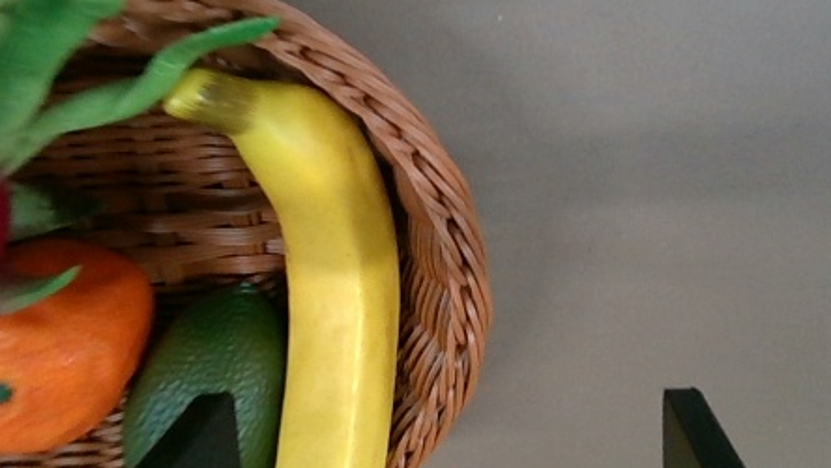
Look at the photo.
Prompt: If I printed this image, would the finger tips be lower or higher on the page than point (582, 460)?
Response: The finger tips are higher in the image.

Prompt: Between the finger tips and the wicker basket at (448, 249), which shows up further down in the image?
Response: The finger tips are further down in the image.

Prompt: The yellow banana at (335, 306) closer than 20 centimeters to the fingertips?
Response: yes

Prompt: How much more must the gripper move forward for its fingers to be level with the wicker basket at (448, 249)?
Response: 8.9 centimeters in the pointing direction.

